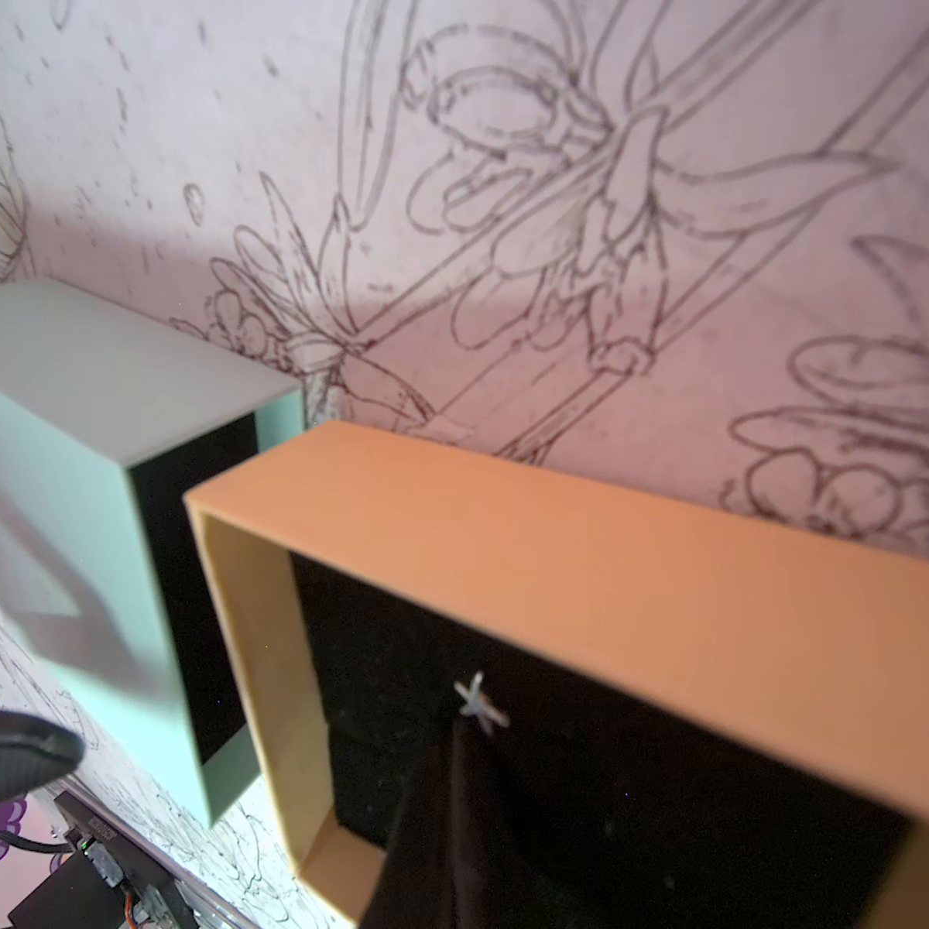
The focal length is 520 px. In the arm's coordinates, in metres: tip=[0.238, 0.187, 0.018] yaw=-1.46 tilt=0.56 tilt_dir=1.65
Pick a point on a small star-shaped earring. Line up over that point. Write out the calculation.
Small star-shaped earring: at (475, 701)
Where the gripper would land: (488, 698)
Offset right in the picture: about 0.006 m, ignoring height (the point only appears left of the landing spot because of the viewpoint)
Offset up in the picture: about 0.021 m
Picture right, in the arm's axes = (cos(yaw), sin(yaw)) = (cos(-1.46), sin(-1.46)) = (0.111, -0.994)
Picture up, in the arm's axes = (-sin(yaw), cos(yaw)) = (0.994, 0.111)
Move = offset right * picture right + offset up * picture up = 0.006 * (0.111, -0.994) + 0.021 * (0.994, 0.111) = (0.022, -0.004) m
New position = tip + move = (0.238, 0.187) + (0.022, -0.004) = (0.260, 0.183) m
Distance to move = sqrt(0.022^2 + (-0.004)^2) = 0.022 m
Lined up before the move (within 0.02 m)? 0.022 >= 0.02, so no
